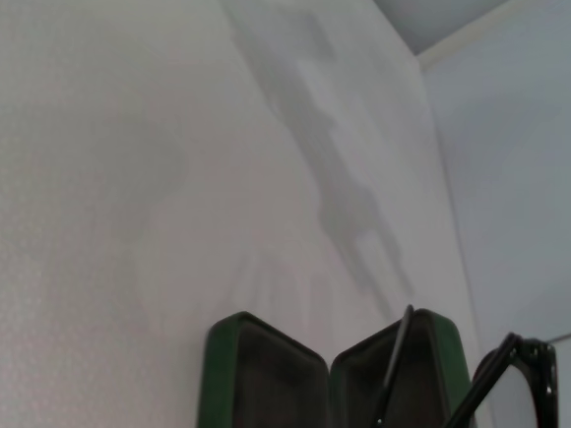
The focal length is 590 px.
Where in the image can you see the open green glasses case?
(275, 392)

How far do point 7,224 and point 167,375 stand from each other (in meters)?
0.08

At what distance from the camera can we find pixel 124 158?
0.25 metres

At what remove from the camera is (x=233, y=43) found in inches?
13.72

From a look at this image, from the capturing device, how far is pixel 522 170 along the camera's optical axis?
19.57 inches

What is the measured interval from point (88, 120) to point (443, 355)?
0.538 feet

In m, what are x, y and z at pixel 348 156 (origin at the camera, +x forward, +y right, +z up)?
(0.412, 0.043, 0.040)

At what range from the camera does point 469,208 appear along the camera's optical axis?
1.674 ft

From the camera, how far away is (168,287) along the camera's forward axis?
0.782ft

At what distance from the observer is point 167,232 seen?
248mm

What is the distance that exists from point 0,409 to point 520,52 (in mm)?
539

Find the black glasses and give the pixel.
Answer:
[546, 381]

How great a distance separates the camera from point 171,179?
262 millimetres

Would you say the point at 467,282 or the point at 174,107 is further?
the point at 467,282

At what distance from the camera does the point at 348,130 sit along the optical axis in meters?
0.43

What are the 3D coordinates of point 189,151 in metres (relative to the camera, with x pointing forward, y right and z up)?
(0.278, -0.045, 0.029)

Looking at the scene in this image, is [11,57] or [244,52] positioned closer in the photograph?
[11,57]

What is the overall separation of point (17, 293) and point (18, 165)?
45mm

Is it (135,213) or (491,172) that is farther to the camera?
(491,172)
